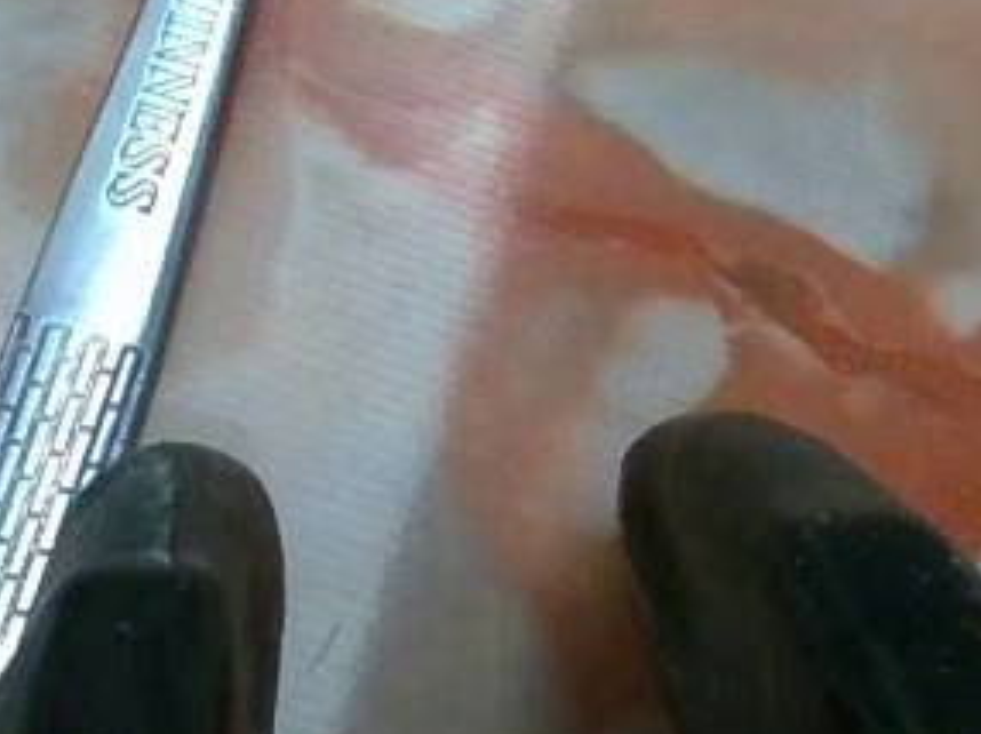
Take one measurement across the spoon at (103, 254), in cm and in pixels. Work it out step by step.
True span: about 1.1 cm
Endpoints: (48, 236), (178, 279)
Span in pixels = sqrt((178 - 48)^2 + (279 - 236)^2) = 137 px
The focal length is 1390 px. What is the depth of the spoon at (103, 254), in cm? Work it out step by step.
Depth = focal length * true span / span in pixels = 1390 * 1.1 / 137 = 11.2 cm
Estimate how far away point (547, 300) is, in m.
0.122
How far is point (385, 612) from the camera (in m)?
0.110
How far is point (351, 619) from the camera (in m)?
0.110
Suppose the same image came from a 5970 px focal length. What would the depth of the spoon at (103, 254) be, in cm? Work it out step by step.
Depth = focal length * true span / span in pixels = 5970 * 1.1 / 137 = 47.9 cm
